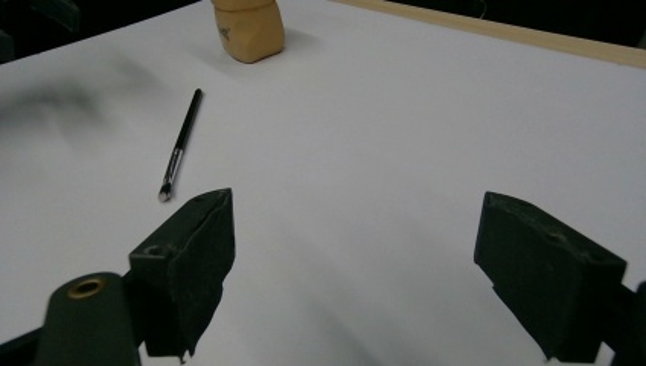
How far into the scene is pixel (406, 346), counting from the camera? In this image, the depth of pixel (406, 346) is roughly 15.1 cm.
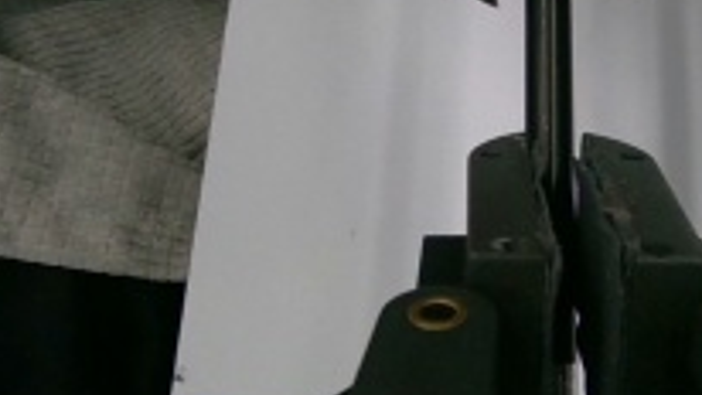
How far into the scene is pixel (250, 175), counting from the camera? In this image, the depth of pixel (250, 175) is roughly 21.9 cm.
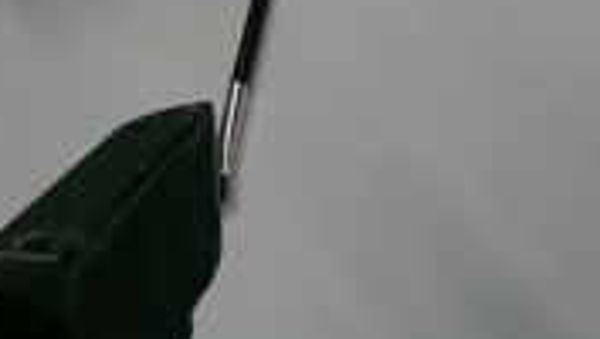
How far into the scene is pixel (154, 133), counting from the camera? In this image, the depth of pixel (154, 133) is roughly 9.0 cm.
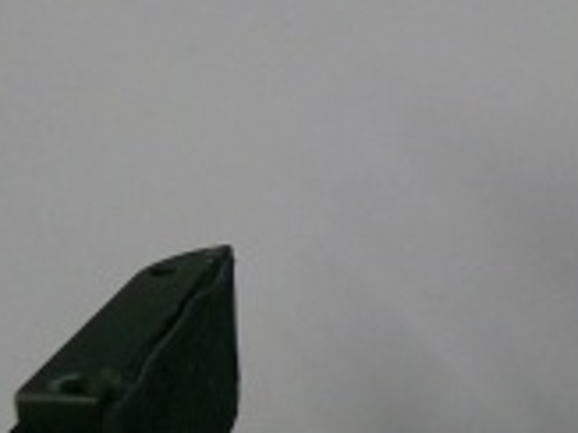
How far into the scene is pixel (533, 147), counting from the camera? In this image, the depth of pixel (533, 147) is roughly 17.1 cm.
